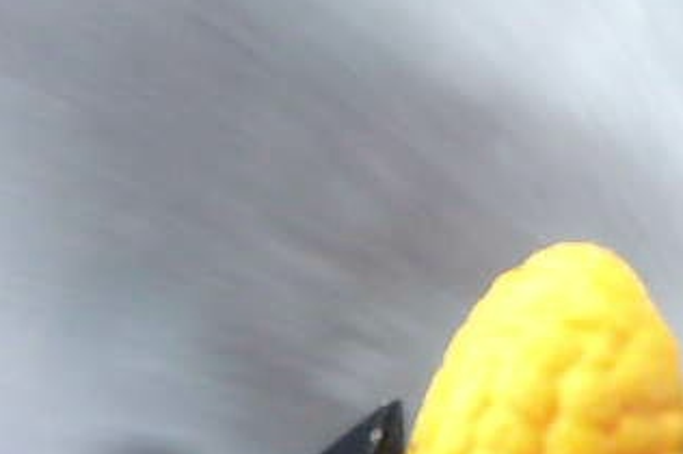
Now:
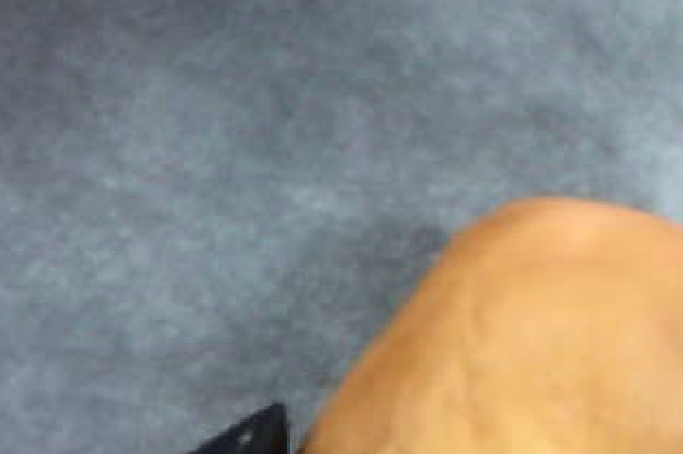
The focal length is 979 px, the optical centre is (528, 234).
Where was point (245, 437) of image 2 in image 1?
on the gripper
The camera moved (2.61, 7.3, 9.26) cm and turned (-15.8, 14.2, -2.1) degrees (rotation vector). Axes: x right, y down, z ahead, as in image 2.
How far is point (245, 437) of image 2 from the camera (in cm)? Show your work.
In image 1: it moves with the camera, so can't triangulate
Depth ≈ 11.8 cm
